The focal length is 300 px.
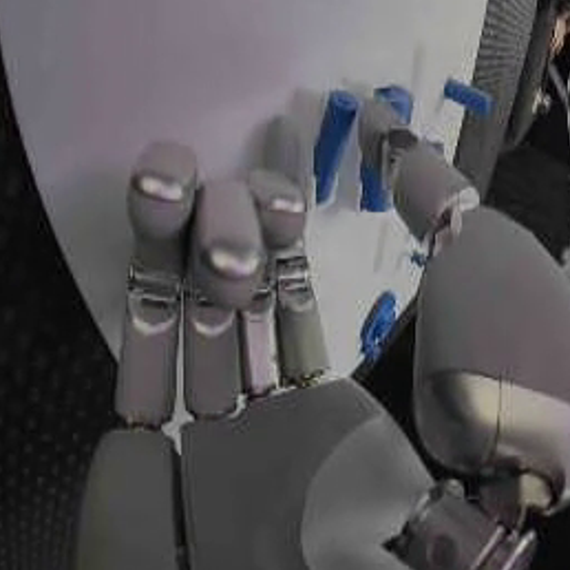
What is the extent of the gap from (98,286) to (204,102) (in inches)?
2.94

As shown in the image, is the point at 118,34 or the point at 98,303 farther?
the point at 98,303

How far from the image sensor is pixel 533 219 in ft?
4.592

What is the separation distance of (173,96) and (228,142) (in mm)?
31

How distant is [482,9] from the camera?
0.213 meters

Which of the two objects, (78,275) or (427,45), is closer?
(78,275)

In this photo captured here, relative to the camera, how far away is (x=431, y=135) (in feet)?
0.802

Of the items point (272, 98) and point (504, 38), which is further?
point (504, 38)

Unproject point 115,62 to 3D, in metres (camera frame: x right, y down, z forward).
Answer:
(-0.058, -0.054, 0.078)

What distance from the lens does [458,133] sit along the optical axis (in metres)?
0.313

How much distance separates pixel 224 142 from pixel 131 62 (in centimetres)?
4.8

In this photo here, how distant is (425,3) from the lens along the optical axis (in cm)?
15.3

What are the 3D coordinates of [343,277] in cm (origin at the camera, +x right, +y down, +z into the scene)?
(5.0, -0.5, 25.4)

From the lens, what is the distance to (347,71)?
0.472ft

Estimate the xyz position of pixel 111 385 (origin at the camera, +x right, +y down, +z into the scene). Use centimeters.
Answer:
(-9.0, 4.5, 14.2)

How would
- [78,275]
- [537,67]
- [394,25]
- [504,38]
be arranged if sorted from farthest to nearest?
[537,67] > [504,38] > [394,25] > [78,275]

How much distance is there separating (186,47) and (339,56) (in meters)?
0.085

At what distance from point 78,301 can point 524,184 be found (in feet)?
7.809

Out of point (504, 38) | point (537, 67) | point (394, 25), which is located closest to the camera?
point (394, 25)

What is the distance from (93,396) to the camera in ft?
0.453

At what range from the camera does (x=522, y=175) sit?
1.642 meters

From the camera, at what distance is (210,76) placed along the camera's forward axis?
10.2 centimetres
